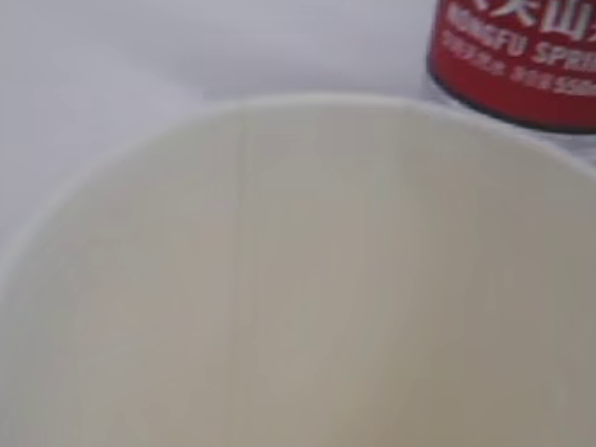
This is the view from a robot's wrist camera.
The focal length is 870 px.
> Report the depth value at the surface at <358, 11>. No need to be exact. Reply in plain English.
38 cm from the camera.
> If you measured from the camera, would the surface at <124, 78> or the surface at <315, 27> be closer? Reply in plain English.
The closer one is the surface at <124, 78>.
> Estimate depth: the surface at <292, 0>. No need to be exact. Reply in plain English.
I'd estimate 38 cm.
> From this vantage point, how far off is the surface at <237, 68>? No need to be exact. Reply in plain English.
Looks like 32 cm.
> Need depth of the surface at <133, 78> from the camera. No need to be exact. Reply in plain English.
Close to 30 cm.
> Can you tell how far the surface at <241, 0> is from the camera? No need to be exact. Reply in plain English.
Maybe 37 cm.
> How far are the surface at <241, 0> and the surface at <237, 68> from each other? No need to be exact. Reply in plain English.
Close to 7 cm.
